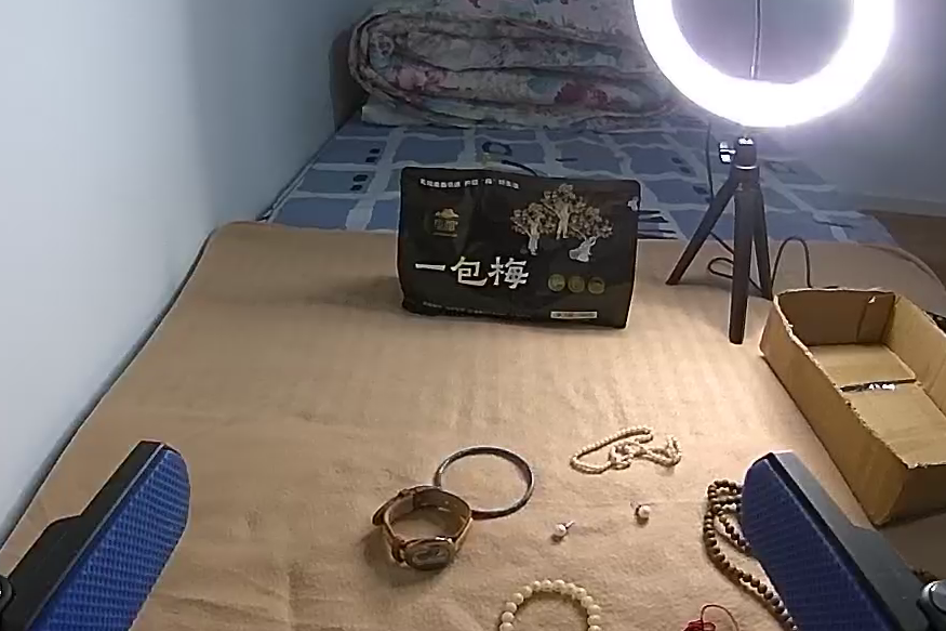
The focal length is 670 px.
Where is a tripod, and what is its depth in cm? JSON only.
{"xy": [742, 186], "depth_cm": 63.9}
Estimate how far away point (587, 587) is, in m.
0.376
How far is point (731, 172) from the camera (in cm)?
64.4
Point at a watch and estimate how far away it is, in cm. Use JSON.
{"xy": [424, 553], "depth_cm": 38.9}
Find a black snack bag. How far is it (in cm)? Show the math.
Location: (484, 240)
Endpoints: (398, 236), (635, 253)
Size in the image = sqrt((635 - 398)**2 + (253 - 236)**2) = 238 px
True size ~ 23.4 cm
Distance = focal length * true size / size in the image = 670 * 23.4 / 238 = 65.9 cm
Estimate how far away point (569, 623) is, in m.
0.352
